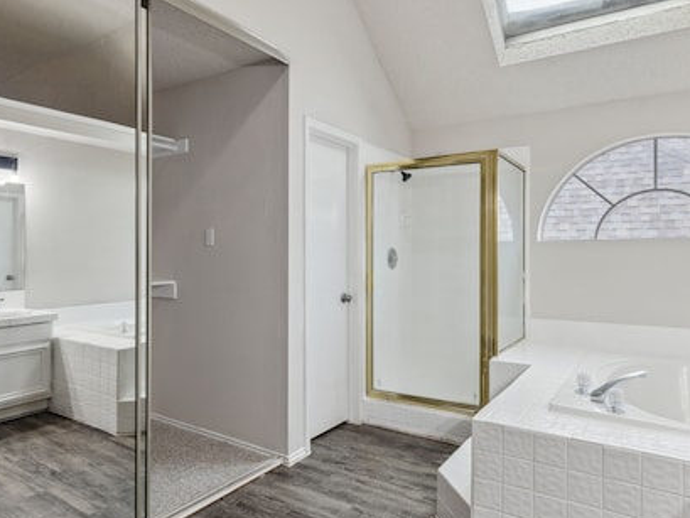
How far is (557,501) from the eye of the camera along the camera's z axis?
1913 millimetres

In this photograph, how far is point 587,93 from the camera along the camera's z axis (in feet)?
11.9

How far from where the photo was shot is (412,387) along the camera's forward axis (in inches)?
141

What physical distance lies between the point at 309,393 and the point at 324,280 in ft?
2.37

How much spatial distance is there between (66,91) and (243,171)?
1.18 metres

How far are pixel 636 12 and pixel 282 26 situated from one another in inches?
85.0

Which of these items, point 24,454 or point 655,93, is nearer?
point 24,454

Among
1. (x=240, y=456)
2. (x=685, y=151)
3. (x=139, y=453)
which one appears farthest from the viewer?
(x=685, y=151)

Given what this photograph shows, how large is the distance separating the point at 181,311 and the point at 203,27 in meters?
1.72

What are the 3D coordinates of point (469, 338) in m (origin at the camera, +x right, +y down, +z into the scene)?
(0.81, 0.52, 3.47)

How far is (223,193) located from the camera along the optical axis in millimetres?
3059

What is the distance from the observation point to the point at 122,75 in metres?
2.04

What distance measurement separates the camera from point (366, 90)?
3.66m

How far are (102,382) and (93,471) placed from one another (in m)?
0.35

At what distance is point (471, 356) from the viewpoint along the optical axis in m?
3.46

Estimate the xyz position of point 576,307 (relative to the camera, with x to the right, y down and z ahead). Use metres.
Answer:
(1.60, 0.34, 3.76)

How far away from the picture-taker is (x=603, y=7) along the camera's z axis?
3.31 metres

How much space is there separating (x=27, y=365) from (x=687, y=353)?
3.71 metres

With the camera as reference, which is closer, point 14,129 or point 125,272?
point 14,129

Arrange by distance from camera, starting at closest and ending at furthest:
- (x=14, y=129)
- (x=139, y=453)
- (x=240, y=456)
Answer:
(x=14, y=129) → (x=139, y=453) → (x=240, y=456)

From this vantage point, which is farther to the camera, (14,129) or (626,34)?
(626,34)

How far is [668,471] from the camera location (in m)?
1.80

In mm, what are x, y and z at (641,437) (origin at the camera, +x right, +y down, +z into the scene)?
(1047, 635, 1938)
